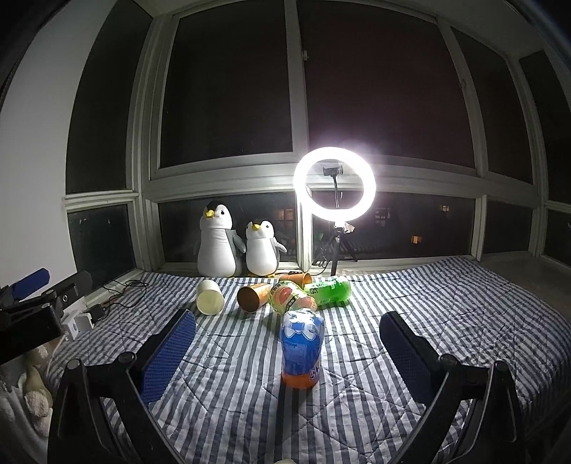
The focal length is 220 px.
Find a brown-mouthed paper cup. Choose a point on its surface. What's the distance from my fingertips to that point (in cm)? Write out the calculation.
Where the fingertips would meet: at (288, 308), depth ≈ 12.9 cm
Brown-mouthed paper cup: at (252, 297), depth ≈ 54.0 cm
Ahead = object depth − fingertip depth = 54.0 − 12.9 = 41.1 cm
Right of the fingertips ≈ -8.6 cm
Down from the fingertips ≈ 8.8 cm
Distance = √(ahead² + right² + down²) = √(41.1² + (-8.6)² + 8.8²) = 42.9 cm
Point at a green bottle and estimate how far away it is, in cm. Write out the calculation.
Position in the image: (332, 290)
Opposite edges: (325, 280), (330, 303)
Span in the image = √((330 − 325)² + (303 − 280)²) = 24 px
True span ≈ 6.1 cm
Distance from the camera = focal length × true span ÷ span in the image = 220 × 6.1 ÷ 24 = 55.9 cm
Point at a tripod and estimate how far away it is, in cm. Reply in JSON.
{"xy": [338, 239], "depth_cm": 76.8}
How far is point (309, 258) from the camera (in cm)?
86.8
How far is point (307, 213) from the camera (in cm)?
81.9
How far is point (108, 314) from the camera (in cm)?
48.4
